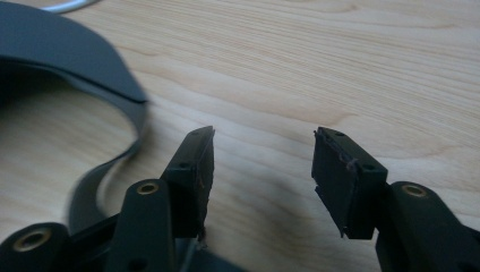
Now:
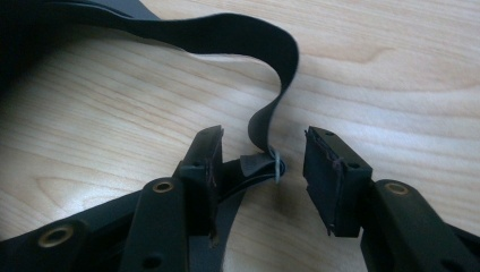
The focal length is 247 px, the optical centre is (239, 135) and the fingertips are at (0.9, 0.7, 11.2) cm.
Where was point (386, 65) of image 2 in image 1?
[350, 129]
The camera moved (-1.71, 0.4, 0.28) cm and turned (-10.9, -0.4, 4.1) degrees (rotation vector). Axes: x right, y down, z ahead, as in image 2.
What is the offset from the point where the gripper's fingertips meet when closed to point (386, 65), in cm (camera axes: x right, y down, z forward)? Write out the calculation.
In image 1: (350, 129)
Lens distortion: small
Corrected for the turn = (350, 129) rotated by (10.9, 0.4, -4.1) degrees = (353, 73)
Parallax in x = 353 - 386 = -33 px
Pixels from centre = 353 - 239 = 114 px
Depth = (focal length * move right - pixels from centre * move ahead) / parallax = (247 * (-1.71) - 114 * 0.28) / (-33) = (-422.37 - 31.92) / (-33) = -454.29 / (-33) = 13.8 cm
Right of the camera = (x - centre x) * depth / focal length = (386 - 239) * 13.8 / 247 = 8.2 cm
Down from the camera = (y - centre y) * depth / focal length = (65 - 135) * 13.8 / 247 = -3.9 cm
From the fingertips = (right, down, depth) - fingertips = (8.2, -3.9, 13.8) - (0.9, 0.7, 11.2) = (7.3, -4.6, 2.6) cm
Is that point where the fingertips would close? no
